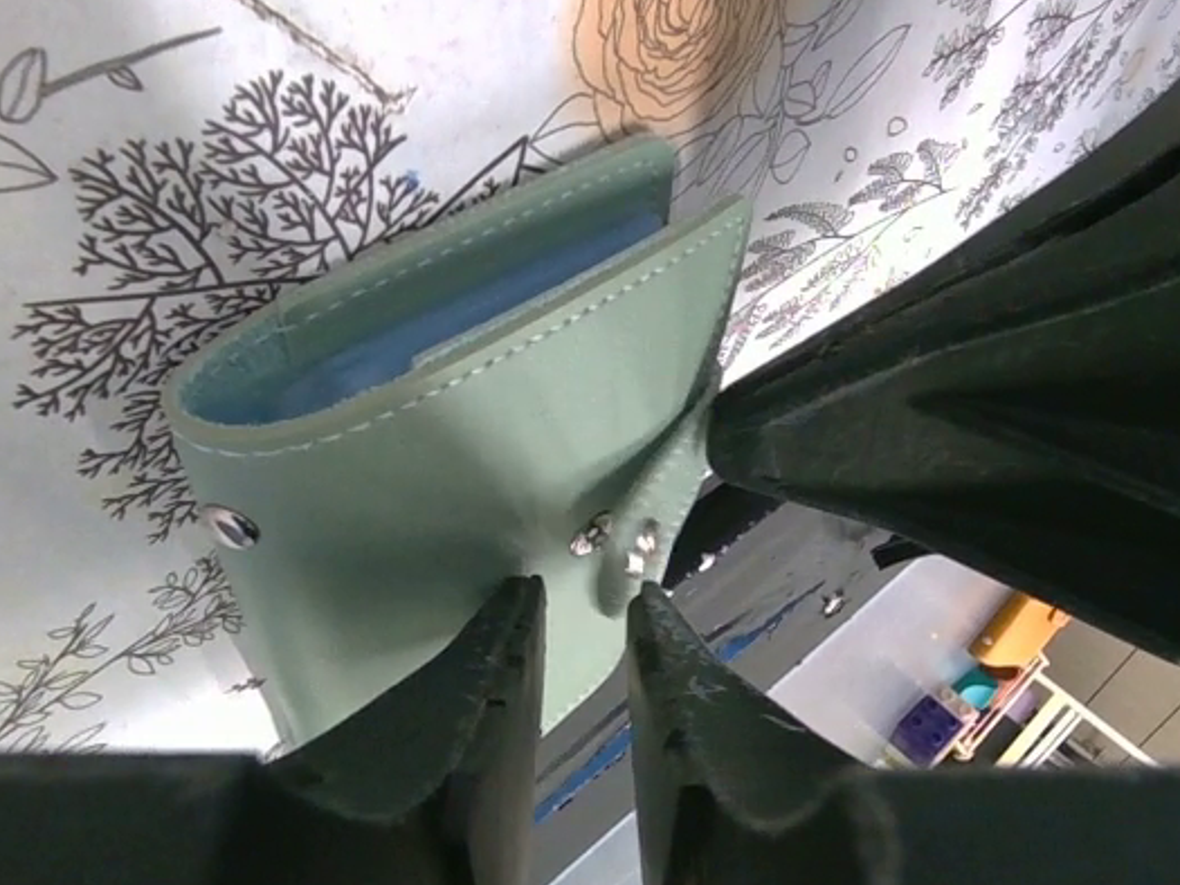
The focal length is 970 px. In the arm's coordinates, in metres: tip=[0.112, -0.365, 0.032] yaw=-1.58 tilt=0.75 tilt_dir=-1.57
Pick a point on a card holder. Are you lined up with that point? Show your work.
Card holder: pixel (439, 421)
Spot straight below the gripper: (557, 576)
Error right in the image ≈ -0.016 m
Error up in the image ≈ 0.048 m
Image right, in the arm's axes = (cos(yaw), sin(yaw)) = (cos(-1.58), sin(-1.58)) = (-0.009, -1.000)
Image up, in the arm's axes = (-sin(yaw), cos(yaw)) = (1.000, -0.009)
Move = error right * image right + error up * image up = -0.016 * (-0.009, -1.000) + 0.048 * (1.000, -0.009) = (0.048, 0.016) m
New position = tip + move = (0.112, -0.365) + (0.048, 0.016) = (0.160, -0.349) m
Length of the move = sqrt(0.048^2 + 0.016^2) = 0.051 m
Lined up (within 0.02 m)? 0.051 >= 0.02, so no
